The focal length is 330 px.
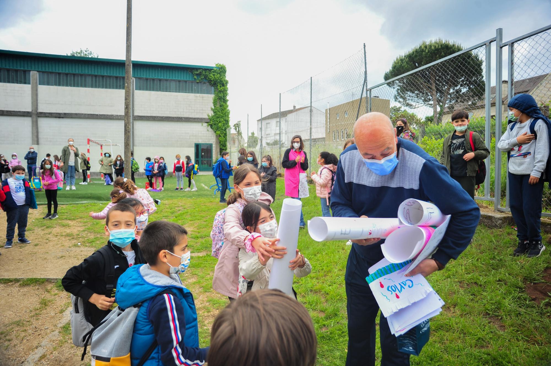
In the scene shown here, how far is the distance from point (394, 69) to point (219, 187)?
1976cm

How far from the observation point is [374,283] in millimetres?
1824

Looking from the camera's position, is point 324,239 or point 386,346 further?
point 386,346

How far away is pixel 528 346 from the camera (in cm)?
275

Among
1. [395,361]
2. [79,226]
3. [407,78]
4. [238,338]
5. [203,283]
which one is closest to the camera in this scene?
[238,338]

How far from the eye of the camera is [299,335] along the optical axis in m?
0.96

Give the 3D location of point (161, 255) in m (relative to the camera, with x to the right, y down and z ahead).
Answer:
(-0.72, 0.46, 2.08)

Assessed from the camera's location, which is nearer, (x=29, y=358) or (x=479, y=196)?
(x=29, y=358)

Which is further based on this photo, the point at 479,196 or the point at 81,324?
the point at 479,196

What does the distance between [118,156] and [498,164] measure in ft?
54.9

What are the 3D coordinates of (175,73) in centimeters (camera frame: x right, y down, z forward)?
(-844, -931, 2805)

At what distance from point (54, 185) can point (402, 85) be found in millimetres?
9019

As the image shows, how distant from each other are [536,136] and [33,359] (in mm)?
5839

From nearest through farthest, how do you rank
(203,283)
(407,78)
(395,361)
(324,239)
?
1. (324,239)
2. (395,361)
3. (203,283)
4. (407,78)

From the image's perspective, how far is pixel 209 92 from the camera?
28.9 meters

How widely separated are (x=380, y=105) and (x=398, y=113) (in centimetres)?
50

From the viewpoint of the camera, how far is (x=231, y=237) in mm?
2422

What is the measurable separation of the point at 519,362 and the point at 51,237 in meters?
8.55

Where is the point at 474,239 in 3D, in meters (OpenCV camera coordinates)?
(2.83, 0.80, 4.72)

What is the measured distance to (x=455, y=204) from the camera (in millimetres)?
1782

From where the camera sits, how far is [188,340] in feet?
6.07

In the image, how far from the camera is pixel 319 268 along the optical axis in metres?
5.07

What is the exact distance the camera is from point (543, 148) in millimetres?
3834
